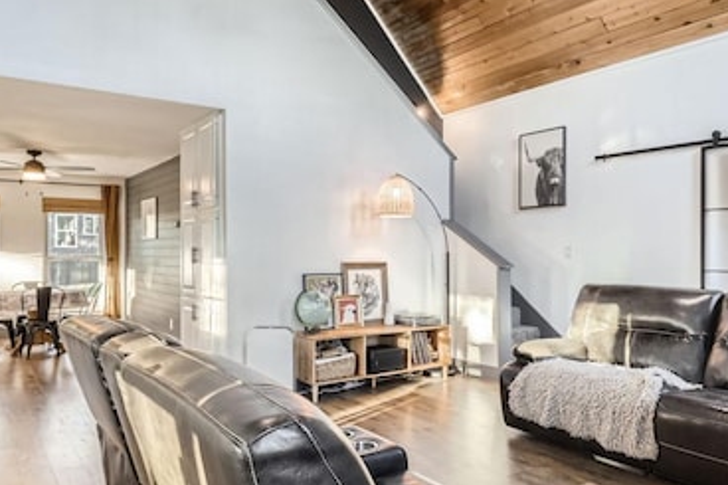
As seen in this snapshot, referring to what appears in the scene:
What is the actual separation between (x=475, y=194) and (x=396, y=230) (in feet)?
4.93

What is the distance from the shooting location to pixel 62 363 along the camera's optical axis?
20.0 ft

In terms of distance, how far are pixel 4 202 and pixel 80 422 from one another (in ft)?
18.8

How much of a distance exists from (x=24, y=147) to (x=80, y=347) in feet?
17.2

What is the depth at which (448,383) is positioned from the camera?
533cm

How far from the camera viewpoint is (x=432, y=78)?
686cm

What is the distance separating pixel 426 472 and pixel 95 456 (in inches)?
76.8

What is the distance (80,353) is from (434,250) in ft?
14.2

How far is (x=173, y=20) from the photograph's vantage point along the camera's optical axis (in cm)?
450

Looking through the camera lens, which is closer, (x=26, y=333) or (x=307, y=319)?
(x=307, y=319)

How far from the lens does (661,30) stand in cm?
491

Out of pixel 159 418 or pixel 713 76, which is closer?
pixel 159 418

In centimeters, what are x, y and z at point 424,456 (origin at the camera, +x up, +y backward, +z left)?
(-128, -346, -36)

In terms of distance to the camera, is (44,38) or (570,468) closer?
(570,468)

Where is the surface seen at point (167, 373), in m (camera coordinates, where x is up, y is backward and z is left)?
(-0.28, -1.25, 0.43)

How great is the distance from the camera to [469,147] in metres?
6.88

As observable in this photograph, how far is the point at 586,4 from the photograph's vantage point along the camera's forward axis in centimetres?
499

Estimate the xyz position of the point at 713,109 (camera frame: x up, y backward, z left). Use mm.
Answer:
(1094, -4778, -2885)

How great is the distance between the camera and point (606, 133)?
18.1ft

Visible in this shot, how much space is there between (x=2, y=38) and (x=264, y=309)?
2.69 metres

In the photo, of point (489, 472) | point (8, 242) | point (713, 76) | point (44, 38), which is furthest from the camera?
point (8, 242)

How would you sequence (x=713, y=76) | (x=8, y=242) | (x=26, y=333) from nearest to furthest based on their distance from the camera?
(x=713, y=76), (x=26, y=333), (x=8, y=242)

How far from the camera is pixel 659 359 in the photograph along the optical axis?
11.3 ft
